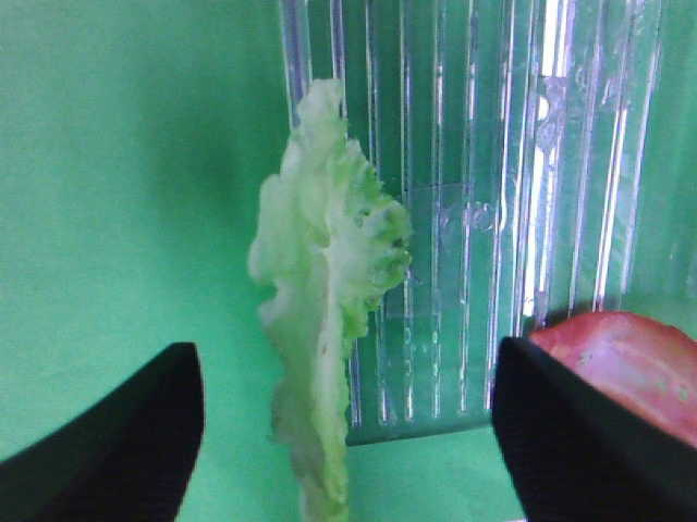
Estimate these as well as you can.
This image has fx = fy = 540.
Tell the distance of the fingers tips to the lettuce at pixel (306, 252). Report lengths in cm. roughly 3.5 cm
